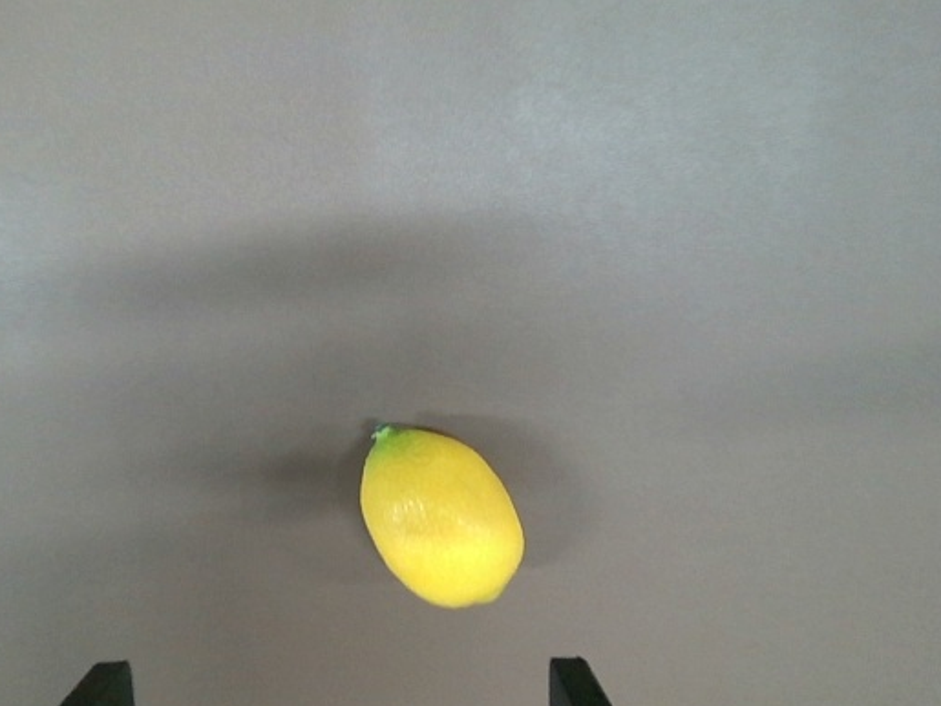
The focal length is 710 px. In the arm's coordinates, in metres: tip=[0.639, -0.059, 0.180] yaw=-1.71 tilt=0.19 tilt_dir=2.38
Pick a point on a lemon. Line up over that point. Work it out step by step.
Lemon: at (441, 516)
Going straight down, the gripper lands at: (399, 457)
Offset right in the image ≈ 0.018 m
Offset up in the image ≈ -0.021 m
Image right, in the arm's axes = (cos(yaw), sin(yaw)) = (cos(-1.71), sin(-1.71)) = (-0.139, -0.990)
Image up, in the arm's axes = (-sin(yaw), cos(yaw)) = (0.990, -0.139)
Move = offset right * image right + offset up * image up = 0.018 * (-0.139, -0.990) + (-0.021) * (0.990, -0.139) = (-0.023, -0.015) m
Target = tip + move = (0.639, -0.059) + (-0.023, -0.015) = (0.616, -0.074) m
Distance to move = sqrt((-0.023)^2 + (-0.015)^2) = 0.027 m
Lined up before moving (within 0.02 m)? 0.027 >= 0.02, so no
